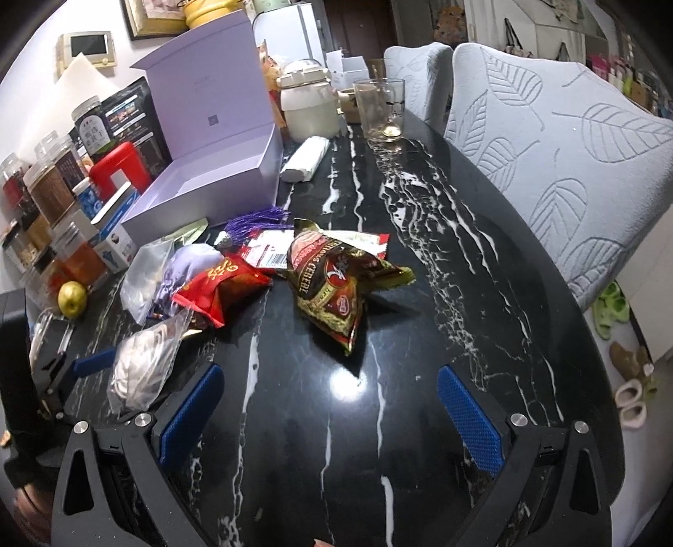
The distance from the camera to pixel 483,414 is 68 millimetres.
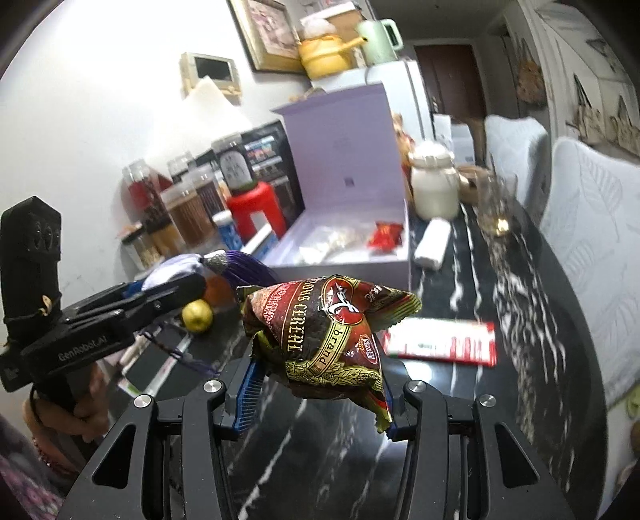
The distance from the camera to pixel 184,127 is 475 millimetres.
